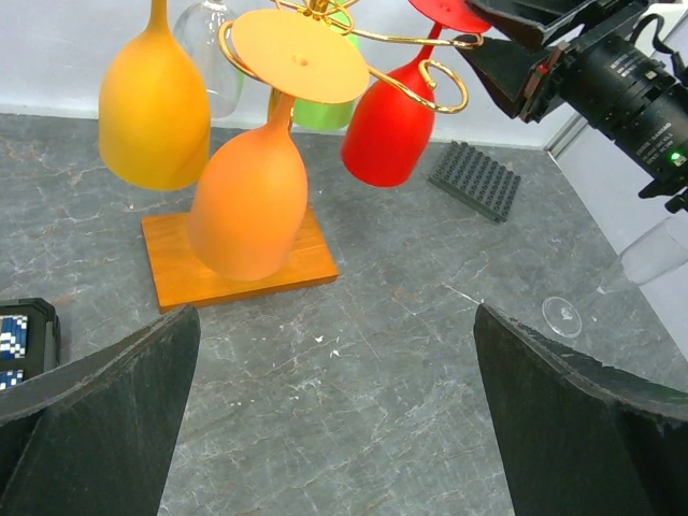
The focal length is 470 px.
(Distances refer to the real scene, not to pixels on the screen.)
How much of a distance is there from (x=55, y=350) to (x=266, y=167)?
27.7 cm

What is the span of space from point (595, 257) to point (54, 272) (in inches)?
31.96

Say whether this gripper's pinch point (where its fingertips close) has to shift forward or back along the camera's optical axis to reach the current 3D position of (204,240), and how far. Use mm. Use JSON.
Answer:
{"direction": "forward", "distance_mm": 178}

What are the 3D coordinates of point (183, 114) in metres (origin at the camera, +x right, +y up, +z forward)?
(-0.112, 0.100, 0.324)

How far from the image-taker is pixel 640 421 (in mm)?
67

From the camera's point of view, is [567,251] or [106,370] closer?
[106,370]

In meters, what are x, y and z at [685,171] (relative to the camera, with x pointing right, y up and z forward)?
(0.239, 0.061, 0.321)

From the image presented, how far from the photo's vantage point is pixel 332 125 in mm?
481

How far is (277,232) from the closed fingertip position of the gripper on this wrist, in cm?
17.3

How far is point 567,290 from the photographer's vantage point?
2.408 feet

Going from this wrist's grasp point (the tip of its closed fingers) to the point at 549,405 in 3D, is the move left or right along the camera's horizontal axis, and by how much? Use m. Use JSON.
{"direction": "right", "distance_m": 0.044}

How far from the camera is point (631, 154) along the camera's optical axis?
344 millimetres

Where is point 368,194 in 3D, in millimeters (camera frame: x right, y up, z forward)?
(37, 97, 710)

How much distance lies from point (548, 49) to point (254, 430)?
436 millimetres

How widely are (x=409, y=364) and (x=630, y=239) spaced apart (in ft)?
1.834

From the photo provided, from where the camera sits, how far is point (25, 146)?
0.562 m

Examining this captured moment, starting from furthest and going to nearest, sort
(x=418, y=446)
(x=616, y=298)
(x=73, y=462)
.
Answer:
(x=616, y=298) > (x=418, y=446) > (x=73, y=462)

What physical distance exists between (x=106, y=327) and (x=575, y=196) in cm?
83.7

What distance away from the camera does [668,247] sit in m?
0.532

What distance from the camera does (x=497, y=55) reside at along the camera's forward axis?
387mm

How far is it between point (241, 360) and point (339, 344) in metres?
0.116

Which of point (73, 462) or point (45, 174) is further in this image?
point (45, 174)

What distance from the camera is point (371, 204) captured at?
698mm

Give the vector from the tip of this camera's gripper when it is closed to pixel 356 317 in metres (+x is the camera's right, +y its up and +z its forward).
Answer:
(0.017, -0.055, 0.428)

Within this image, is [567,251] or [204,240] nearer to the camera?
[204,240]

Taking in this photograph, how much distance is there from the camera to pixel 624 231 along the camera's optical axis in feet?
2.825

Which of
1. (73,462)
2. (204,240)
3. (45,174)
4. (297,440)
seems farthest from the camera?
(45,174)
